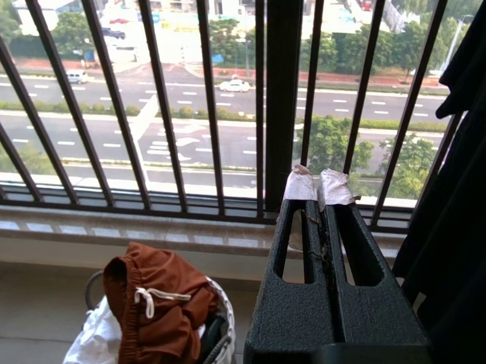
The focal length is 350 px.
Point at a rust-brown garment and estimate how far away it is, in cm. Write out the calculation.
Position in the image: (161, 341)
Opposite edges: (110, 307), (216, 307)
Span in the image = 216 - 110 = 106 px
Actual span ≈ 24.8 cm
Depth = focal length × actual span / span in the image = 350 × 24.8 / 106 = 81.9 cm
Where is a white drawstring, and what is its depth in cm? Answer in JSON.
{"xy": [147, 292], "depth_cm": 79.2}
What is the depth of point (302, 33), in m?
0.80
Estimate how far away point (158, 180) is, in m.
1.15
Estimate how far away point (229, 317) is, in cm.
88.8
